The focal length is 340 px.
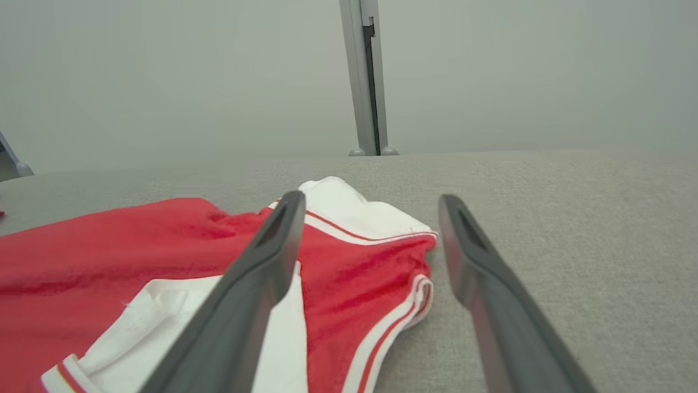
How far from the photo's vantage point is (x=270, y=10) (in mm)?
620

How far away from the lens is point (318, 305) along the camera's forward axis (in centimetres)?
22.5

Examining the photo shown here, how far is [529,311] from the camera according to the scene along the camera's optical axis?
0.07 meters

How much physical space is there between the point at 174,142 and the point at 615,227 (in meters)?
0.86

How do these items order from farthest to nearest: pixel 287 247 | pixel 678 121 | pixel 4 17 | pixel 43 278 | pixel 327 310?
pixel 4 17 > pixel 678 121 > pixel 43 278 > pixel 327 310 > pixel 287 247

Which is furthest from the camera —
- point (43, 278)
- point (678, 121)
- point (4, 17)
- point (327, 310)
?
point (4, 17)

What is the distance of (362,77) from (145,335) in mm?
559

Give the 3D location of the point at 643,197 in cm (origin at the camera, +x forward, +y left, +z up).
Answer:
(28.2, -26.6, -0.1)

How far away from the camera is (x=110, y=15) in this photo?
2.270 ft

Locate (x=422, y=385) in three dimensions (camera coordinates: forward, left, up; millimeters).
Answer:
(179, -39, -99)

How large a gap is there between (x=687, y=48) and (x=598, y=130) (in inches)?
7.28

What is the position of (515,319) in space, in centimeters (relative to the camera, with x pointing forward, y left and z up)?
(6.6, -3.3, -2.5)

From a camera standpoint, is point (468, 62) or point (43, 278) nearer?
point (43, 278)

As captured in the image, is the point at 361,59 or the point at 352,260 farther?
the point at 361,59

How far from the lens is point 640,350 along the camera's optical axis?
17.2cm

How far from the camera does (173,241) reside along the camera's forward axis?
28.7cm

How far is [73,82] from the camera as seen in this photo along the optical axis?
2.622 feet

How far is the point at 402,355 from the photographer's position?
0.19 meters

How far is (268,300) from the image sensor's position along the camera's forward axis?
0.08 m

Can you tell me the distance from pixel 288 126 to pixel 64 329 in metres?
0.57

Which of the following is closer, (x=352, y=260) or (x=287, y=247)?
(x=287, y=247)

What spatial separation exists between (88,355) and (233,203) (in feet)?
0.58

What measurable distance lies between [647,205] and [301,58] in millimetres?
589
